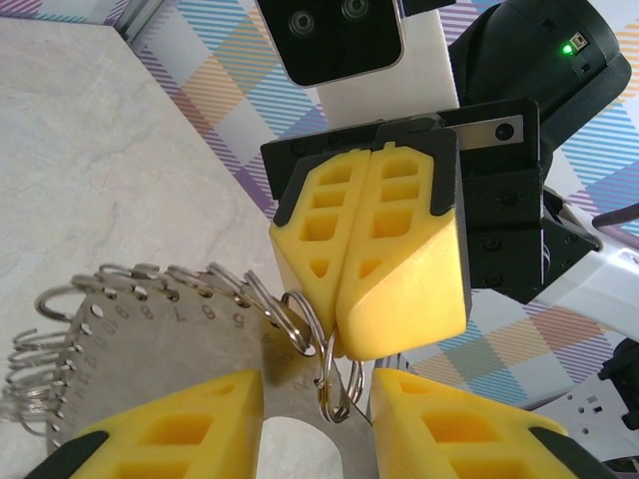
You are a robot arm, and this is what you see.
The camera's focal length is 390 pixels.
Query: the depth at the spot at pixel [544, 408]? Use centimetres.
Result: 43.3 centimetres
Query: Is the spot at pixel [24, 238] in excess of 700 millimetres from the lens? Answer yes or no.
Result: no
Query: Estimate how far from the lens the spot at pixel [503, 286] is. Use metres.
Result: 0.147 metres
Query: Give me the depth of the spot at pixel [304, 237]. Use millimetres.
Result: 106 millimetres
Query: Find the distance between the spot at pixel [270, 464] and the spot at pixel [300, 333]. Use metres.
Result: 0.404 metres
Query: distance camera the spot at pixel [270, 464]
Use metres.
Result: 0.423 metres
